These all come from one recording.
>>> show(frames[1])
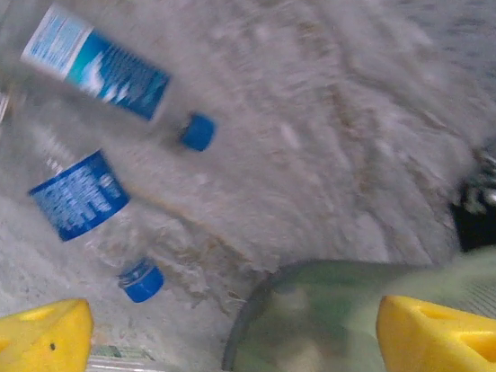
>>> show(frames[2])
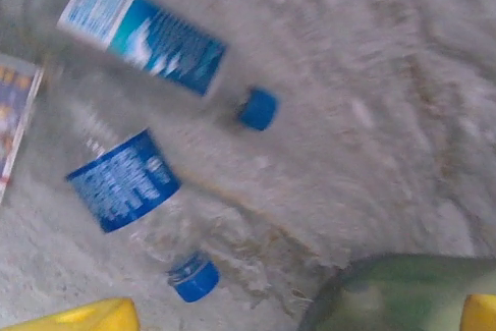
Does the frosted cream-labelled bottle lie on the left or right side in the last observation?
Left
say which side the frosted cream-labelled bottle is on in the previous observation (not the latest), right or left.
Left
